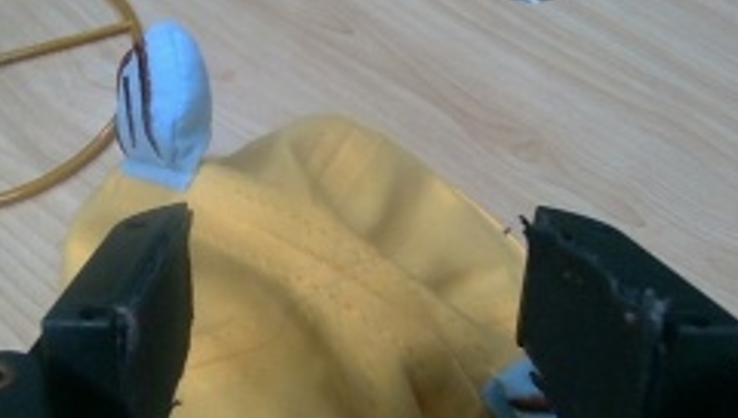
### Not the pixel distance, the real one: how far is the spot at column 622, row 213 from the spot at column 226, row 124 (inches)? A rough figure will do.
7

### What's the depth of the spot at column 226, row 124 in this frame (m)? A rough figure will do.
0.30

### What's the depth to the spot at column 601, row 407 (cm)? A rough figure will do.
8

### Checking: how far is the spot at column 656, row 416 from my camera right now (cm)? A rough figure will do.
8

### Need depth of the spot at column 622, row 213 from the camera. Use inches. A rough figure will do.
12

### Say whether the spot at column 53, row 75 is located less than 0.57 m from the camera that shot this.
yes

